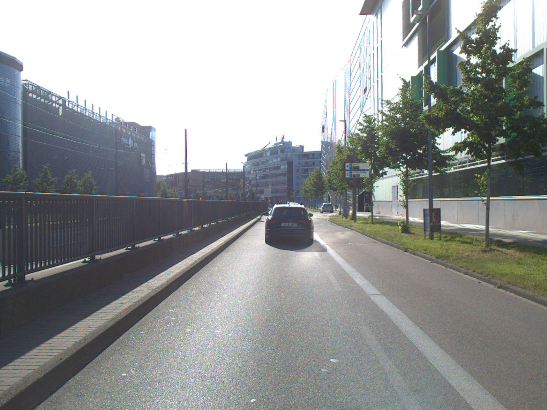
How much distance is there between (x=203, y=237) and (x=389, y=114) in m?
10.7

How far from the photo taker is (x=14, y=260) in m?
6.37

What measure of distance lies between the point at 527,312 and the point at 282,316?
11.6ft

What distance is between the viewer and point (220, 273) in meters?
12.4

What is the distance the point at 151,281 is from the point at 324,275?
12.6 ft

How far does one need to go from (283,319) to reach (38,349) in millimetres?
3192

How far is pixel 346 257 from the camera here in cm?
1601

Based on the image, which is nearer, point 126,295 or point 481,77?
point 126,295

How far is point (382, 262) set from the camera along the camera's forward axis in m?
14.8

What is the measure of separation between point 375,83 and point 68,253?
61436 mm

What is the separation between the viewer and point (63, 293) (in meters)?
7.30

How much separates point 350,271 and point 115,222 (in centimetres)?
533

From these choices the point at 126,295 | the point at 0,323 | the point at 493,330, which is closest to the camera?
the point at 0,323

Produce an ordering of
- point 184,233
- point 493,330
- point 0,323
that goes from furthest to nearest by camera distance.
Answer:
point 184,233 > point 493,330 > point 0,323

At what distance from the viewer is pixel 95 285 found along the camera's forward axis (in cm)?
852

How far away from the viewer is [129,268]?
10.4 metres

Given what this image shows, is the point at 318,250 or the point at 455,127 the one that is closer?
the point at 455,127

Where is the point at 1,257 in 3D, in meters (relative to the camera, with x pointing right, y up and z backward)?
(-2.85, -0.53, -6.04)

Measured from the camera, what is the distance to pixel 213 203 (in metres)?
24.6

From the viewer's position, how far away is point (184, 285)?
10.6 metres

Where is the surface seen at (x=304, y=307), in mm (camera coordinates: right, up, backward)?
(469, -1459, -8423)

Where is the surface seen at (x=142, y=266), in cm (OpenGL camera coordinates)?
(-261, -117, -1135)

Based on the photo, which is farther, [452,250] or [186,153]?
[186,153]
